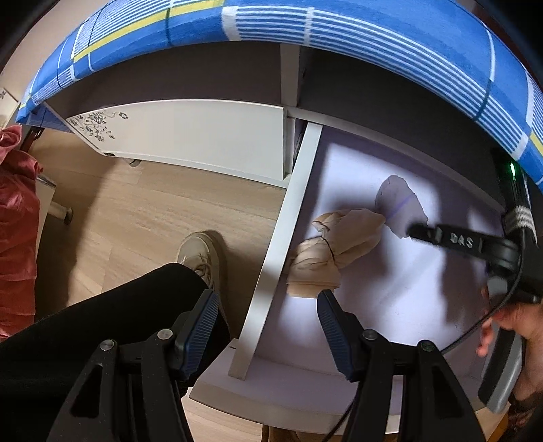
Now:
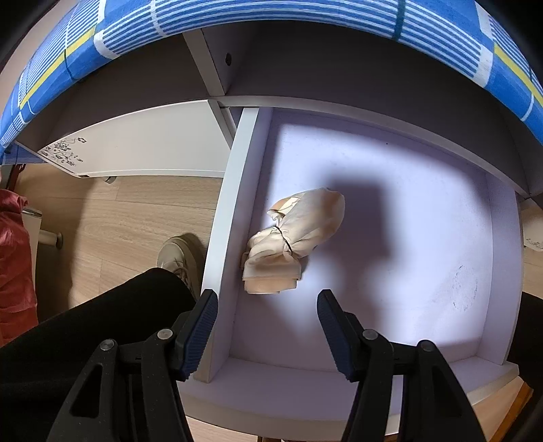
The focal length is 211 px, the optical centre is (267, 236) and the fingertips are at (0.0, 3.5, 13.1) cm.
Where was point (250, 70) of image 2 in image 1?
[316, 87]
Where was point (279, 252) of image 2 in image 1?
[325, 261]
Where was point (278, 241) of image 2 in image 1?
[324, 250]
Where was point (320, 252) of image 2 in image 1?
[354, 265]
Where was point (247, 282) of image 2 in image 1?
[291, 285]
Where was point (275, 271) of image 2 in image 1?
[318, 278]
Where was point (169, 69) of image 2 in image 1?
[244, 67]
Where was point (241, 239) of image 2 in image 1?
[290, 244]
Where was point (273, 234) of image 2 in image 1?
[320, 244]
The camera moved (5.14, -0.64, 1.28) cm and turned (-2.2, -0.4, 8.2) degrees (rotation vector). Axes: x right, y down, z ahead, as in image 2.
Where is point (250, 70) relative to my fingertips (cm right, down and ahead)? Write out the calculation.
In image 1: (316, 87)
Lens distortion: too large to triangulate
Depth by eye ≈ 18.0 cm
Right of the camera ≈ -1.9 cm
Down from the camera ≈ -18.5 cm
From the fingertips = (right, down, depth) - fingertips = (-1.9, -18.5, 18.0) - (0.0, 3.5, 13.1) = (-1.9, -22.0, 4.9) cm
Would closing now pinch that exact spot? no
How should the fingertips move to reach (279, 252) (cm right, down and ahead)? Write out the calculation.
In image 1: (325, 261)
Lens distortion: small
Without the rotation = (325, 261) rotated by (2.2, 0.4, -8.2) degrees = (329, 244)
Disparity in x = 329 - 279 = 50 px
Pixels from centre = 329 - 267 = 62 px
Depth = (focal length · move right - pixels from centre · move ahead) / disparity = (211 · 5.14 - 62 · 1.28) / 50 = (1084.54 - 79.36) / 50 = 1005.18 / 50 = 20.1 cm
Right of the camera = (x - centre x) · depth / focal length = (279 - 267) · 20.1 / 211 = 1.1 cm
Down from the camera = (y - centre y) · depth / focal length = (252 - 236) · 20.1 / 211 = 1.5 cm
From the fingertips = (right, down, depth) - fingertips = (1.1, 1.5, 20.1) - (0.0, 3.5, 13.1) = (1.1, -2.0, 7.0) cm
Would closing now pinch that exact spot? no
